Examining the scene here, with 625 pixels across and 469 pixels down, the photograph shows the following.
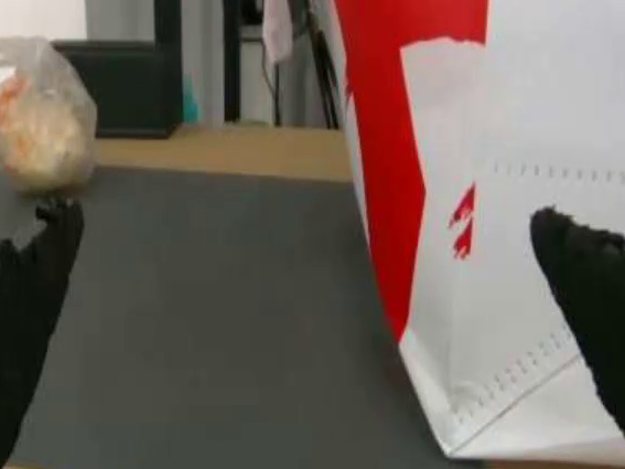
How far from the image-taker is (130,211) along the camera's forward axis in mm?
479

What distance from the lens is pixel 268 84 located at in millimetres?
1936

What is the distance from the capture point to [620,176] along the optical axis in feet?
0.705

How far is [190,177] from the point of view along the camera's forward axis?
57.6cm

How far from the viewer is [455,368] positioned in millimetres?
235

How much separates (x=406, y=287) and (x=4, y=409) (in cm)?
19.3

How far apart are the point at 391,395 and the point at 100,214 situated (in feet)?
1.014

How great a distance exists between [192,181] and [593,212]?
0.420 meters

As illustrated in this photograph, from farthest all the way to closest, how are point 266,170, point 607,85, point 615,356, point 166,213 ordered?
point 266,170 > point 166,213 > point 607,85 > point 615,356

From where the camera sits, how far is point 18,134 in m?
0.462

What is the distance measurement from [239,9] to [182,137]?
824 millimetres

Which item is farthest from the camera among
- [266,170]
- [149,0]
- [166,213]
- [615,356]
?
[149,0]

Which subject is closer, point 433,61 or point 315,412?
point 433,61

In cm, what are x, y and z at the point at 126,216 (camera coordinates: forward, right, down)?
(46.8, -16.9, -1.2)

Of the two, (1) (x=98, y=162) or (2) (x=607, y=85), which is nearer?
(2) (x=607, y=85)

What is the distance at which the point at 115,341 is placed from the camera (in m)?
0.306

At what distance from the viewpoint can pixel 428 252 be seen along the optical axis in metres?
0.238

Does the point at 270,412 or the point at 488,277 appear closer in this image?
the point at 488,277

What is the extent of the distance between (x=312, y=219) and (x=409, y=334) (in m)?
0.236

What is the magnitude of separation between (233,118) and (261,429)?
52.03 inches

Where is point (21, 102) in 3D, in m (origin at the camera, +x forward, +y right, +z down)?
(0.467, -0.270, -0.092)

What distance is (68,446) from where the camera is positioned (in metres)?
0.235

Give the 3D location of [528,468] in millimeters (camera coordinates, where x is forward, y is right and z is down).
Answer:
(248, 95, 78)
